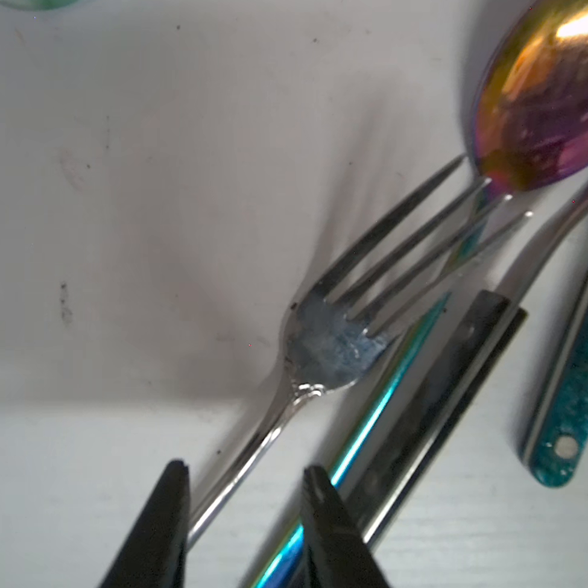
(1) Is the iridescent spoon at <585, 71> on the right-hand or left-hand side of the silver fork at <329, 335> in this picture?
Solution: right
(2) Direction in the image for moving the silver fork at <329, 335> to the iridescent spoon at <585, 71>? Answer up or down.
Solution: up
